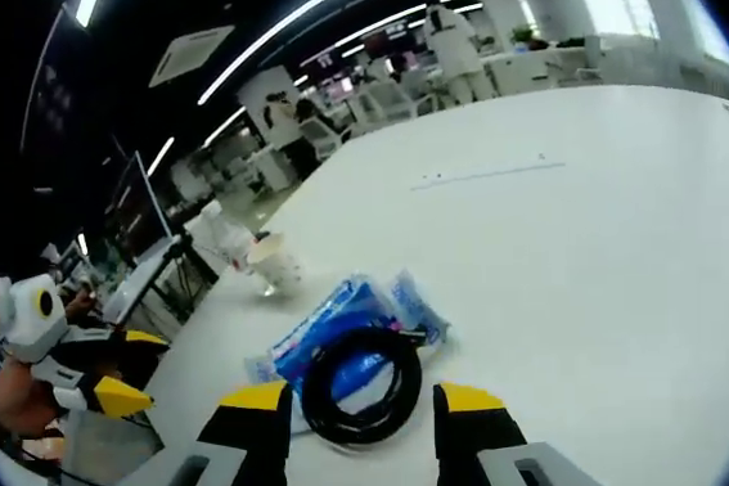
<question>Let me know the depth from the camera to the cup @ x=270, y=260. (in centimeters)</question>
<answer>35.5 centimeters</answer>
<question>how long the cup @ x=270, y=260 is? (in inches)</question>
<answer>3.7 inches</answer>
